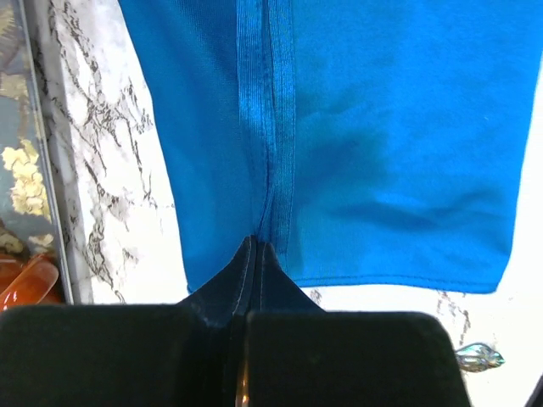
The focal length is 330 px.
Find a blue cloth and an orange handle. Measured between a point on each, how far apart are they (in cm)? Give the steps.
Blue cloth: at (348, 131), depth ≈ 16.2 cm
Orange handle: at (29, 288), depth ≈ 14.2 cm
Difference across the image ≈ 16.0 cm
Depth difference = 16.2 - 14.2 = 2.0 cm
Distance = √(difference across the image² + depth difference²) = √(16.0² + 2.0²) = 16.1 cm
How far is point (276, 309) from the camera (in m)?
0.076
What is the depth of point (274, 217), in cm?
15.5
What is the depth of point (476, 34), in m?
0.145
